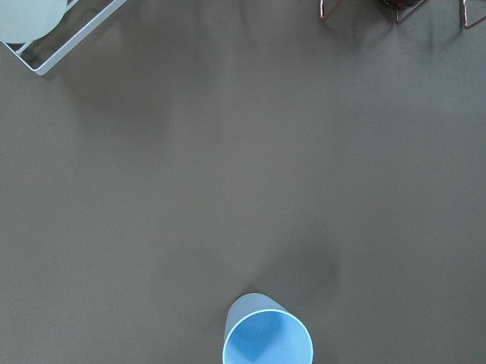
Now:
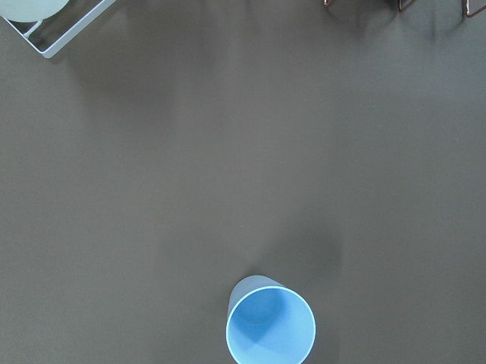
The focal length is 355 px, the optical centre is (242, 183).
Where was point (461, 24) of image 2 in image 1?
[459, 35]
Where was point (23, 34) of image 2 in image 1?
[15, 52]
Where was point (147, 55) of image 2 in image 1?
[141, 71]
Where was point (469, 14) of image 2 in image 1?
[467, 25]
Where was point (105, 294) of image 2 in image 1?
[99, 313]
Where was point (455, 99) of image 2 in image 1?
[454, 112]
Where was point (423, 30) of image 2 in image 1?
[421, 42]
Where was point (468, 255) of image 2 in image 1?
[468, 269]
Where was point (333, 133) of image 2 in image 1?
[330, 148]
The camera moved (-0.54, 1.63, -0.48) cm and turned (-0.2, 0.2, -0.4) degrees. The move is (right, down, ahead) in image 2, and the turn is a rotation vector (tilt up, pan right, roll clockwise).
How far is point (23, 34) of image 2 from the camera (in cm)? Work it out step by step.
Same point in image 1: (15, 52)
Lens distortion: small
Without the rotation = (15, 52) rotated by (0.2, -0.2, 0.4) degrees = (14, 49)
Disparity in y = 49 - 34 = 15 px
Pixels from centre = 49 - 183 = -134 px
Depth = (focal length · move down - pixels from centre · move ahead) / disparity = (355 · 1.63 - (-134) · (-0.48)) / 15 = (578.65 - 64.32) / 15 = 514.33 / 15 = 34.3 cm
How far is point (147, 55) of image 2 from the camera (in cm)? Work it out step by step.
Same point in image 1: (141, 71)
Lens distortion: small
Without the rotation = (141, 71) rotated by (0.2, -0.2, 0.4) degrees = (140, 69)
Disparity in y = 69 - 55 = 14 px
Pixels from centre = 69 - 183 = -114 px
Depth = (focal length · move down - pixels from centre · move ahead) / disparity = (355 · 1.63 - (-114) · (-0.48)) / 14 = (578.65 - 54.72) / 14 = 523.93 / 14 = 37.4 cm
